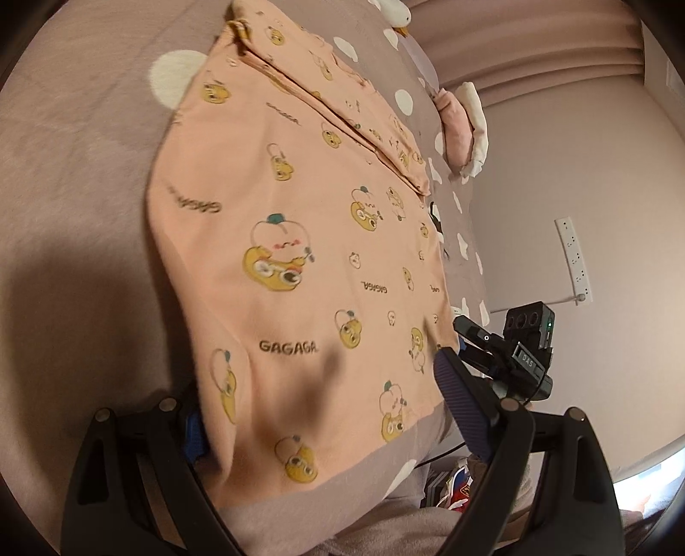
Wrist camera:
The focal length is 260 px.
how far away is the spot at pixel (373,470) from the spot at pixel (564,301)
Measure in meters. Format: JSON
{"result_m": 1.160}
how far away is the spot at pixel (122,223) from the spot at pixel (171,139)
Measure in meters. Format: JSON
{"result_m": 0.047}
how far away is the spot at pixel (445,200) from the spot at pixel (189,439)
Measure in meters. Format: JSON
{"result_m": 0.576}
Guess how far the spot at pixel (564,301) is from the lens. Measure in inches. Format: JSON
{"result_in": 32.8}
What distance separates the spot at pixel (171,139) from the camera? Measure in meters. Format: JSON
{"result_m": 0.089}
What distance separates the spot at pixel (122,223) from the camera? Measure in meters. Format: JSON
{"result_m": 0.072}
